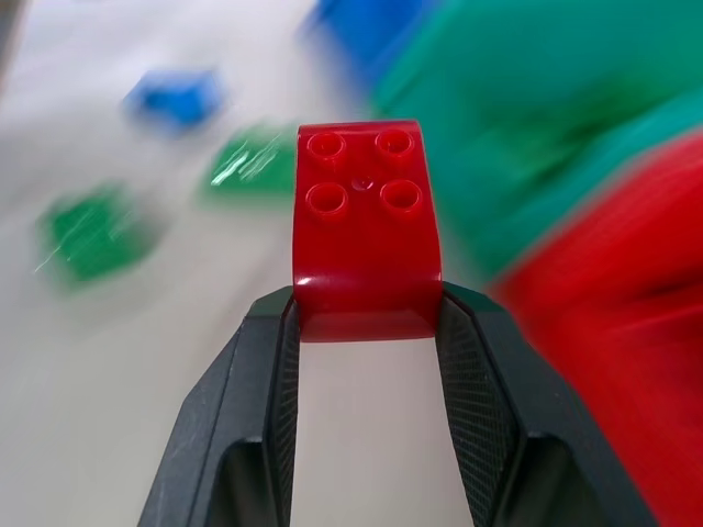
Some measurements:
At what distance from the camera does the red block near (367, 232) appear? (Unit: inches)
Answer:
About 3.8 in.
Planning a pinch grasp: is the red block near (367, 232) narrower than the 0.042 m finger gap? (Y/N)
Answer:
Y.
